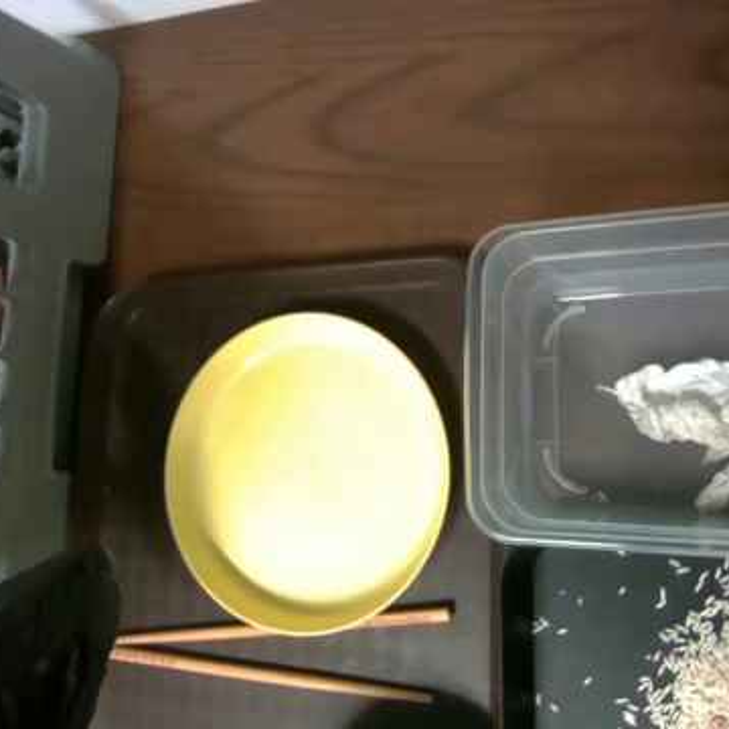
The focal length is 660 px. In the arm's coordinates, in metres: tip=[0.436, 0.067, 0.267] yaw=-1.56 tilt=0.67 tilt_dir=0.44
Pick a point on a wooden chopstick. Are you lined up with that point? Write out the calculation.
Wooden chopstick: pixel (211, 667)
Where the gripper would land if it went straight down: (574, 523)
Gap right in the picture ≈ -0.233 m
Gap up in the picture ≈ -0.098 m
Picture right, in the arm's axes = (cos(yaw), sin(yaw)) = (cos(-1.56), sin(-1.56)) = (0.011, -1.000)
Picture up, in the arm's axes = (-sin(yaw), cos(yaw)) = (1.000, 0.011)
Move = gap right * picture right + gap up * picture up = -0.233 * (0.011, -1.000) + (-0.098) * (1.000, 0.011) = (-0.101, 0.232) m
Goal = tip + move = (0.436, 0.067) + (-0.101, 0.232) = (0.335, 0.299) m
Length of the move = sqrt((-0.101)^2 + 0.232^2) = 0.253 m
Lined up (within 0.02 m)? 0.253 >= 0.02, so no
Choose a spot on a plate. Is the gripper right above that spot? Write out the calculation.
Plate: pixel (306, 456)
Where the gripper would land if it went straight down: (574, 523)
Gap right in the picture ≈ -0.171 m
Gap up in the picture ≈ 0.030 m
Picture right, in the arm's axes = (cos(yaw), sin(yaw)) = (cos(-1.56), sin(-1.56)) = (0.011, -1.000)
Picture up, in the arm's axes = (-sin(yaw), cos(yaw)) = (1.000, 0.011)
Move = gap right * picture right + gap up * picture up = -0.171 * (0.011, -1.000) + 0.030 * (1.000, 0.011) = (0.028, 0.171) m
Goal = tip + move = (0.436, 0.067) + (0.028, 0.171) = (0.464, 0.238) m
Length of the move = sqrt(0.028^2 + 0.171^2) = 0.173 m
Lined up (within 0.02 m)? 0.173 >= 0.02, so no
